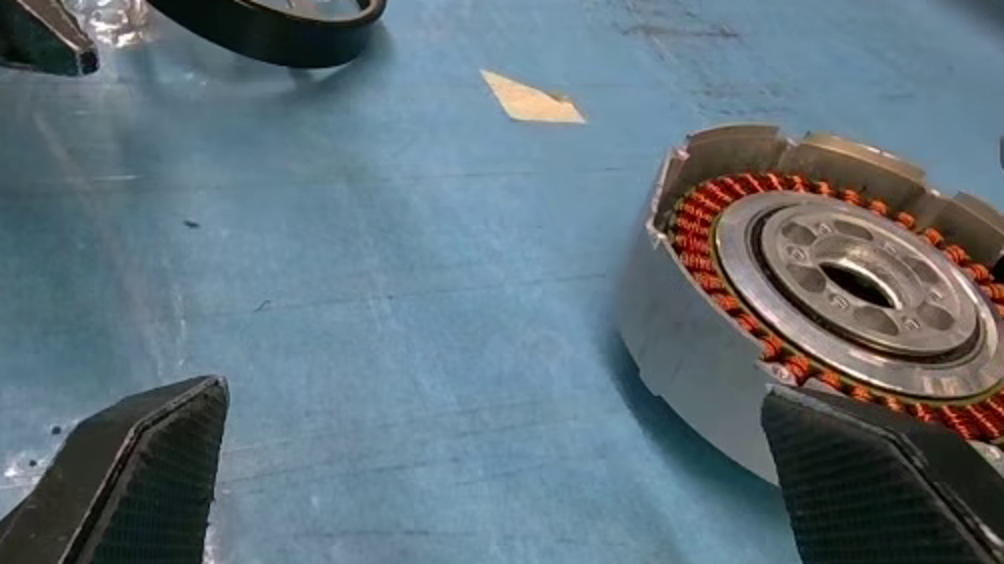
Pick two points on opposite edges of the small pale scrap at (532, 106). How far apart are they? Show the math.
True size ≈ 3.1 cm
Opposite edges: (491, 91), (577, 123)
Size in pixels = sqrt((577 - 491)^2 + (123 - 91)^2) = 92 px
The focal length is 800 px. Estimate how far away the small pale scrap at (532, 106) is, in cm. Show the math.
Distance = focal length * true size / size in pixels = 800 * 3.1 / 92 = 27.0 cm
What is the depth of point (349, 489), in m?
0.155
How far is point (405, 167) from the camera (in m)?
0.229
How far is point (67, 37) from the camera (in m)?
0.127
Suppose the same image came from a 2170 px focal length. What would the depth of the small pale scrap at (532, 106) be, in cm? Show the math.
Distance = focal length * true size / size in pixels = 2170 * 3.1 / 92 = 73.1 cm
